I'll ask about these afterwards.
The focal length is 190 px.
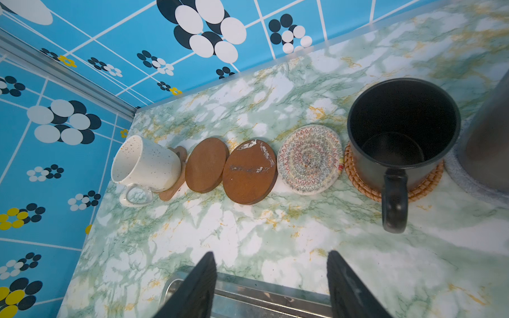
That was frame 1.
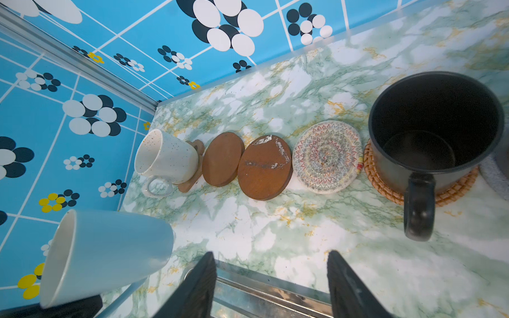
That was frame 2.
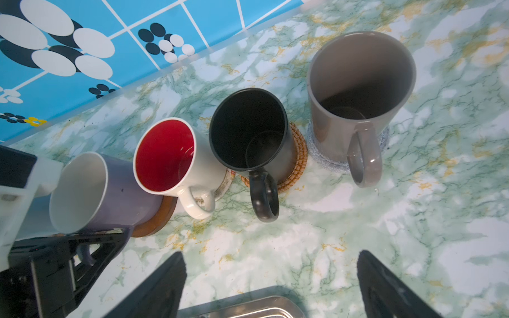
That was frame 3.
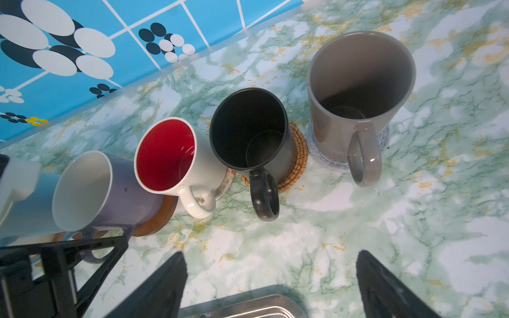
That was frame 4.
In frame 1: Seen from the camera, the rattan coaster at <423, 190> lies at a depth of 19.8cm.
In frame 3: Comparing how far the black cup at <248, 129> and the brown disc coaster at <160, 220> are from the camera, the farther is the brown disc coaster.
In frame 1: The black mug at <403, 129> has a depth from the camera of 21.2cm.
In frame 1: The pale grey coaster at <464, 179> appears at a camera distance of 18.2cm.
